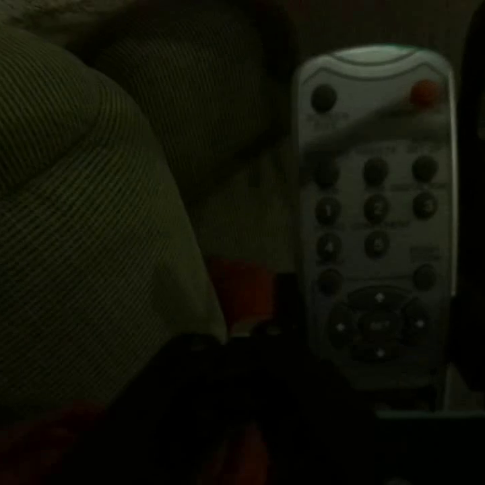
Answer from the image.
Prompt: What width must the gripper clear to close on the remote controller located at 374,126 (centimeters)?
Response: The span of the remote controller located at 374,126 from edge to edge is 4.5 centimeters.

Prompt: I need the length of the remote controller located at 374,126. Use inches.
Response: Judging from the image, the remote controller located at 374,126 is about 3.9 inches long.

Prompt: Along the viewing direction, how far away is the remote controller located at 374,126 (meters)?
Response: From the viewpoint of this photo, the remote controller located at 374,126 is 0.137 meters away.

